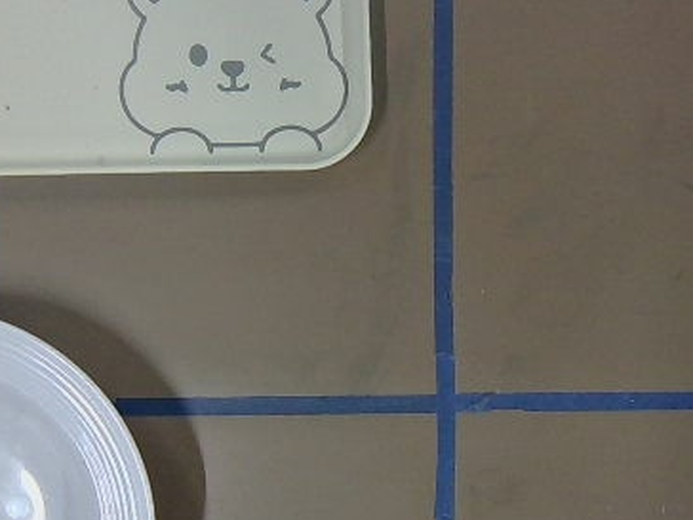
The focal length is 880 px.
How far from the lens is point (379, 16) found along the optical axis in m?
0.472

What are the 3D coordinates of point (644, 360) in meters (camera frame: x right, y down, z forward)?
(0.161, 0.054, 0.460)

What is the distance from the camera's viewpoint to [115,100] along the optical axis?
1.579 feet

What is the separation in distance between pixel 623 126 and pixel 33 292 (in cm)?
32.5

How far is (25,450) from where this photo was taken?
0.479 m

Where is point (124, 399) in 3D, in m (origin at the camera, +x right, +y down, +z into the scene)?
(-0.118, 0.075, 0.482)

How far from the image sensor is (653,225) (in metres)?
0.460

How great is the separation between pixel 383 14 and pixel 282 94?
6.7cm

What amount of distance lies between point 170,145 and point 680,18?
277mm

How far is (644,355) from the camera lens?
1.509ft

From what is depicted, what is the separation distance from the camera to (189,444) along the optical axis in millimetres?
479

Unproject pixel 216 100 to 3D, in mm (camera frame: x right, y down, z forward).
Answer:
(-67, -83, 477)

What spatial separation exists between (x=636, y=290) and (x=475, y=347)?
0.304 ft

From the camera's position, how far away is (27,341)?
1.505ft

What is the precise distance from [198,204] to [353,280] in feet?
0.295

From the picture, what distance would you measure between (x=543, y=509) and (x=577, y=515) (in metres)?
0.019

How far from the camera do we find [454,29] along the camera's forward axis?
469 millimetres

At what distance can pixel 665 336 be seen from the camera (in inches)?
18.07
